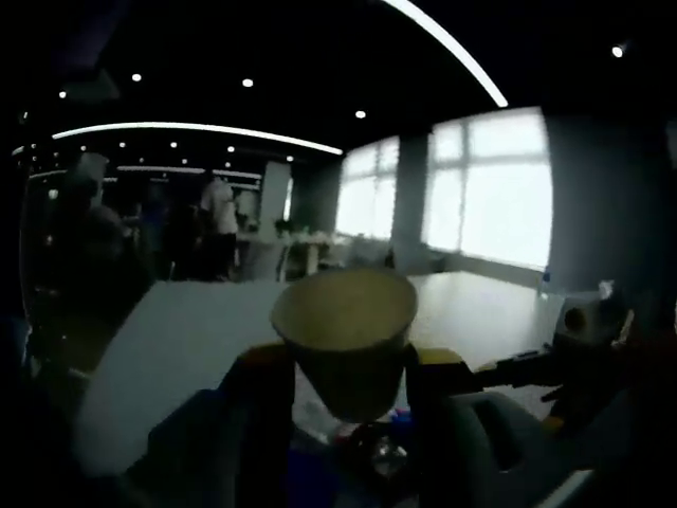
> Estimate the camera's range to the white table at pixel 190,328. Reply in plain English.
In this image, the depth of the white table at pixel 190,328 is roughly 0.47 metres.
> Say how far the point at 299,153 is from the point at 276,142. Reply in plain English.
Taking depth into account, the point at 299,153 and the point at 276,142 are 0.67 metres apart.
> What is the distance between the point at 374,165 and the white table at pixel 190,328, measured point to point? Reply in plain English.
The segment joining the point at 374,165 and the white table at pixel 190,328 has a length of 3.90 metres.
> camera to the white paper cup at pixel 344,333 distance pls
Reply in plain English.
The z-distance from the camera to the white paper cup at pixel 344,333 is 0.08 metres.
> Say which is nearer to the lens: the point at 299,153 or the point at 444,288. Reply in plain English.
Checking the point at 299,153 against the point at 444,288, the one with less depth is the point at 444,288.
> what's the real distance the point at 339,225 to the white paper cup at pixel 344,333
Reply in plain English.
distance from the point at 339,225 to the white paper cup at pixel 344,333 is roughly 4.66 metres
